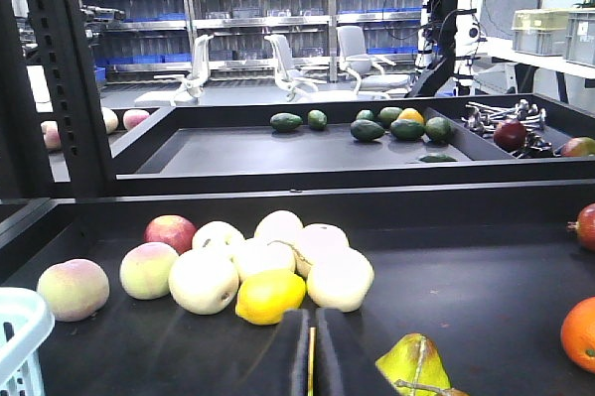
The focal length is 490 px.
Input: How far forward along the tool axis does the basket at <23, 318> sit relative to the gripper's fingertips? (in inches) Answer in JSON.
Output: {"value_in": 9.1}
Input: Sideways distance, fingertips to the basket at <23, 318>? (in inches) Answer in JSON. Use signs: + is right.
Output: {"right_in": -8.6}
